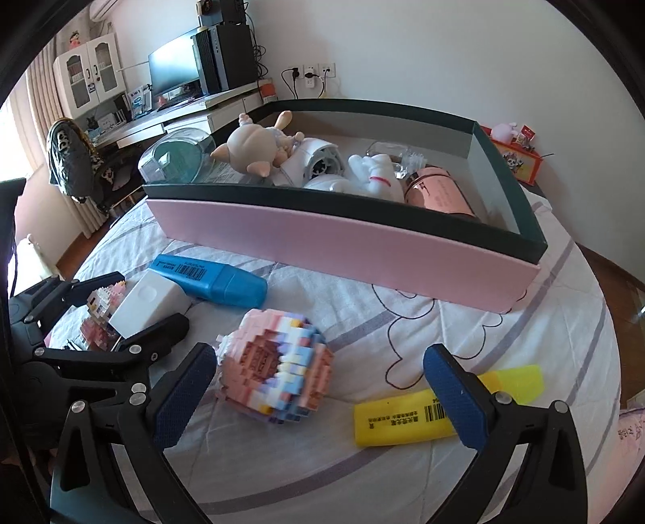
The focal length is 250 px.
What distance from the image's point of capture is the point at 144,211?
0.770 feet

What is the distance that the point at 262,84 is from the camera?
39.57 inches

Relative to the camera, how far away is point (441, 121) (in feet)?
0.770

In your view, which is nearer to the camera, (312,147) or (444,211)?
(444,211)

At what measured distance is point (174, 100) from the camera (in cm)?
108.9

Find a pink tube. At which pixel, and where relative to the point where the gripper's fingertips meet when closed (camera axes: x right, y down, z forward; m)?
(440, 194), offset (0.074, -0.087, 0.005)

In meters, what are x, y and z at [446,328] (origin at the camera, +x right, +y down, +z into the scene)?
(0.073, 0.030, 0.126)

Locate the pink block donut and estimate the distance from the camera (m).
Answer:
[278, 375], 0.098 m

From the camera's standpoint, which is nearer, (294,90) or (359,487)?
(359,487)

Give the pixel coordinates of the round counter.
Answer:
(524, 323)

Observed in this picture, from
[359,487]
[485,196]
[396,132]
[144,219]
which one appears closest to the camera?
[359,487]

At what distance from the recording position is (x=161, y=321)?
0.125 meters

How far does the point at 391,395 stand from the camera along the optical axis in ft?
0.351

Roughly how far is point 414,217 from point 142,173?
7.90 inches

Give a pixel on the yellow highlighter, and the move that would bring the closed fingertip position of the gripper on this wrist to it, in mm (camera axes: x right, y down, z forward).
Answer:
(407,419), offset (37, 25, -41)

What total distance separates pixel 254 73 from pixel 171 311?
4.541 feet

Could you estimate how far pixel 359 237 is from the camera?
12.6 cm

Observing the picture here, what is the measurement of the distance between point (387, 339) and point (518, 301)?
99mm

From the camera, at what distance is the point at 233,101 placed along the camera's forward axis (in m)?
0.889

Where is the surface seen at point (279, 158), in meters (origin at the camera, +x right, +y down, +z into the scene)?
(-0.029, -0.091, 0.174)

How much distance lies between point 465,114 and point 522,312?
1.272 m
